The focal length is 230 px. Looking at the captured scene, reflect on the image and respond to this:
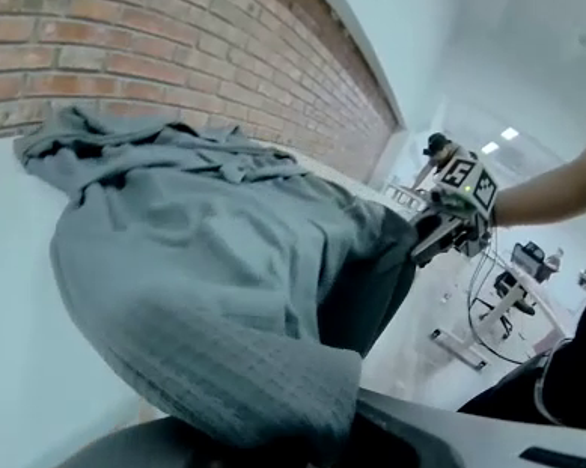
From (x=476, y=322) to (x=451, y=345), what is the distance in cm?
80.4

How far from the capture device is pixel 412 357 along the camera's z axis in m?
1.202

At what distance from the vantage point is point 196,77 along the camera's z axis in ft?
2.099

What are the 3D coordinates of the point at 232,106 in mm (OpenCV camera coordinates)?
(-224, -477, 807)

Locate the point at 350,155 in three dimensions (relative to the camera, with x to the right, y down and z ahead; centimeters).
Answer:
(49.0, -69.9, 195.7)

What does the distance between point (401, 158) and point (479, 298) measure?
80.36 inches

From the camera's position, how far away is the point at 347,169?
2065 millimetres

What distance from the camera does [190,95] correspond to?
0.660 meters

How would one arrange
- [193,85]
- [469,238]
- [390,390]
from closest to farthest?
1. [469,238]
2. [193,85]
3. [390,390]

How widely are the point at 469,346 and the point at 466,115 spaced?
2.797 metres

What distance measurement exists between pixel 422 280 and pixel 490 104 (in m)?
2.362

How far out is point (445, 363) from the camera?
1.211m

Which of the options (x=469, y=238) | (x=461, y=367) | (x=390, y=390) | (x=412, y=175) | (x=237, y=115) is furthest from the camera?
(x=412, y=175)

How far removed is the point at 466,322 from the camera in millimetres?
1710

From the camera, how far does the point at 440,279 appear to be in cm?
233.6

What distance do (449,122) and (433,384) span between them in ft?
10.105

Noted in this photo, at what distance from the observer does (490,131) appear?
7.540 feet

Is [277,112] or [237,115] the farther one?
[277,112]

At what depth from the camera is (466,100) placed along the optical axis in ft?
7.545

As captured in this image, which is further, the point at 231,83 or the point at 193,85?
the point at 231,83

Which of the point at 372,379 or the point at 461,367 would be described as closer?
the point at 372,379

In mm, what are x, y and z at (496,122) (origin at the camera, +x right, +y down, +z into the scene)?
(2506, -1556, 2192)

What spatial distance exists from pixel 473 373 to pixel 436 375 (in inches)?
17.16
